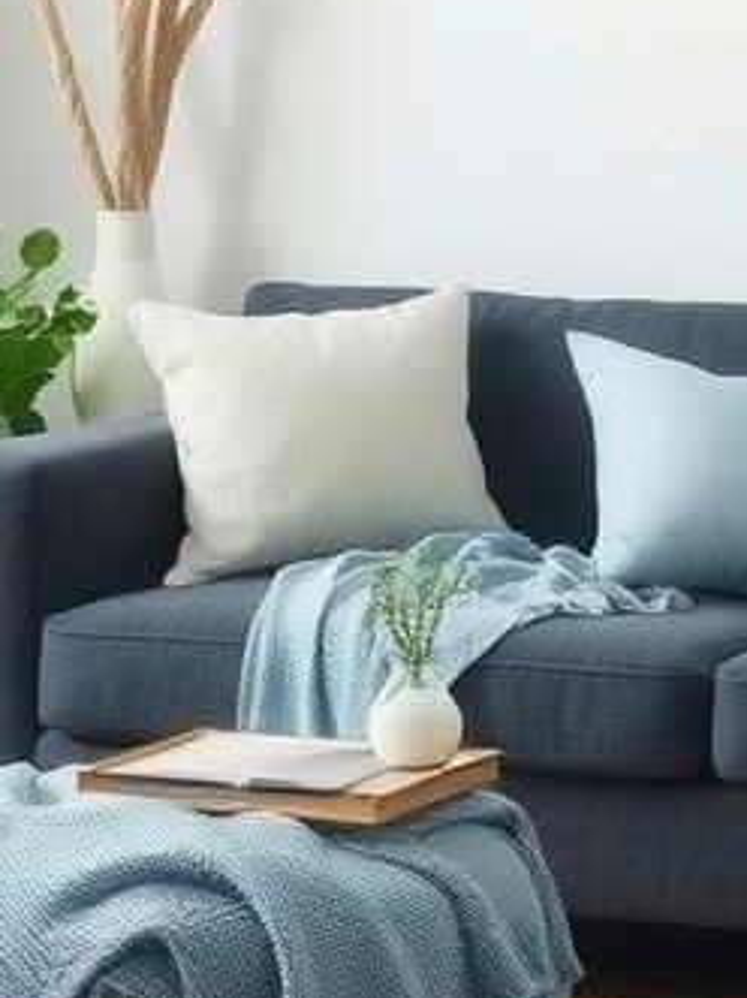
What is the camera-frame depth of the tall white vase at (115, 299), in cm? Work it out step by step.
Opposite edges: (119, 210), (113, 424)
Real size parallel to the image plane ≈ 35.2 cm
Apparent size = √((119 - 113)² + (424 - 210)²) = 214 px
Focal length ≈ 3690 px
Distance from the camera = focal length × real size / apparent size = 3690 × 35.2 / 214 = 607.0 cm
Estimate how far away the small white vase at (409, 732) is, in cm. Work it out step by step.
Opposite edges: (366, 726), (463, 726)
Real size parallel to the image plane ≈ 10.3 cm
Apparent size = 463 - 366 = 97 px
Distance from the camera = focal length × real size / apparent size = 3690 × 10.3 / 97 = 391.8 cm
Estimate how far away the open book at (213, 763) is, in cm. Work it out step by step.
Opposite edges: (109, 760), (379, 773)
Real size parallel to the image plane ≈ 28.8 cm
Apparent size = √((379 - 109)² + (773 - 760)²) = 270 px
Distance from the camera = focal length × real size / apparent size = 3690 × 28.8 / 270 = 393.6 cm
